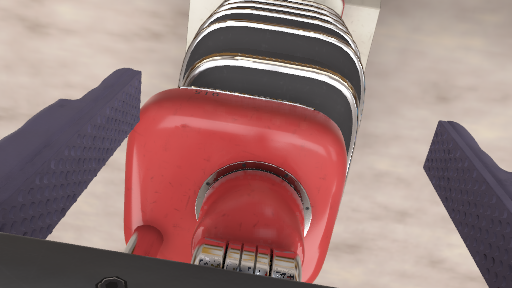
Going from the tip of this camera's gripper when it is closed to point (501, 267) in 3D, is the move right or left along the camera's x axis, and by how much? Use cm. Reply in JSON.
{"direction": "right", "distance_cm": 5.8}

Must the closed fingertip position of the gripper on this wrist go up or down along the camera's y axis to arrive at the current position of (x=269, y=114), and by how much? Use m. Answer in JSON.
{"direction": "up", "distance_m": 0.032}

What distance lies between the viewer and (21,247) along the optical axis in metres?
0.076

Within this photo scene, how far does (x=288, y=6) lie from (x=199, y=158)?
0.525 m

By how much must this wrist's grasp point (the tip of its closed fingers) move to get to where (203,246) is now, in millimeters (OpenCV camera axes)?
(-71, 124, 315)

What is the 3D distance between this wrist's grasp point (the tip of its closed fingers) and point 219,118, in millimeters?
460

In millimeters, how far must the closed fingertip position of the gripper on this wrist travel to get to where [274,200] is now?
424

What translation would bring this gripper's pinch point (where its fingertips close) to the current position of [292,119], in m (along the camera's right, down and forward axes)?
(0.039, -0.024, 0.462)

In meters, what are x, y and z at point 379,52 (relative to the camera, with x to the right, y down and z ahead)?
(0.376, -0.278, 1.431)

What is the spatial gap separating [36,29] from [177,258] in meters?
1.060

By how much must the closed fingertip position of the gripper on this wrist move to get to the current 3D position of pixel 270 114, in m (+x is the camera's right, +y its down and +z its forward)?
(0.008, -0.032, 0.464)

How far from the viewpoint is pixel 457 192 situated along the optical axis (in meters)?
0.171

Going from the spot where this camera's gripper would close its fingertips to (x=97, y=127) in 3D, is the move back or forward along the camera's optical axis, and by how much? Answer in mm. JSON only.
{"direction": "back", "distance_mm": 51}

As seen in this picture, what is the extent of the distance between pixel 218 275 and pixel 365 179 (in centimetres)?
158.5

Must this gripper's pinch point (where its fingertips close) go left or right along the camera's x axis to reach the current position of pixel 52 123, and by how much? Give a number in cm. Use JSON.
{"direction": "left", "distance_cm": 7.4}

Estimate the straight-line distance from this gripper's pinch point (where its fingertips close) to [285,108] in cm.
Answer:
49.2

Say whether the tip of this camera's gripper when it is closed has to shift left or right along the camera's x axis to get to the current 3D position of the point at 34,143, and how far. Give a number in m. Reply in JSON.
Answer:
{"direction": "left", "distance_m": 0.074}

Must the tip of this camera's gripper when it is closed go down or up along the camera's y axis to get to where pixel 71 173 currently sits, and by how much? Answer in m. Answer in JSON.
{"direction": "down", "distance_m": 0.019}

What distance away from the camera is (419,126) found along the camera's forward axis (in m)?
1.519

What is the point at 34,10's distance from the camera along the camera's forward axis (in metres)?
1.452
